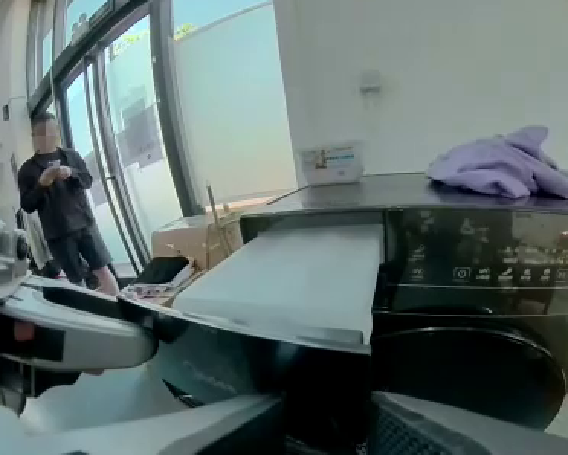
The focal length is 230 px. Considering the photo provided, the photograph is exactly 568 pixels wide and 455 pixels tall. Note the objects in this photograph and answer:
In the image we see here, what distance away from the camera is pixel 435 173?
0.314 meters

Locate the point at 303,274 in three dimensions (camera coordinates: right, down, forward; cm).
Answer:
(1.4, 3.6, 17.6)

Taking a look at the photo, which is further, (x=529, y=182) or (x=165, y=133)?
(x=165, y=133)

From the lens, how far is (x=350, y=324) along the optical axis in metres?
0.122

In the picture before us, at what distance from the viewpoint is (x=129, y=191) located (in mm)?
2008

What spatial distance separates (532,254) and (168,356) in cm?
35.5

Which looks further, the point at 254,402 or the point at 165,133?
the point at 165,133

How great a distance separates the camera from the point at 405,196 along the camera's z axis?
26.5cm

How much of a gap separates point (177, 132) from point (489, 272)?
188.7 cm

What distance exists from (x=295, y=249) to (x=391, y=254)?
109 mm

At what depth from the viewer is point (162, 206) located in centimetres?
190.5

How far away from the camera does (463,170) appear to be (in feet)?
0.808

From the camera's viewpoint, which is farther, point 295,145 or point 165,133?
point 165,133

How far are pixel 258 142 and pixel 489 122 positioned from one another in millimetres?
1208

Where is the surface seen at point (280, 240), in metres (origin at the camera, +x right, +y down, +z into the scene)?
(-0.005, 0.014, 0.263)

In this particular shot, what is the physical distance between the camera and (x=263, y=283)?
17.6 cm

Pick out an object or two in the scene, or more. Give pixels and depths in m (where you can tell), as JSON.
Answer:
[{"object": "control panel", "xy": [513, 260], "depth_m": 0.172}, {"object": "person", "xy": [63, 206]}]

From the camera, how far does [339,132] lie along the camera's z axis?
0.986 meters
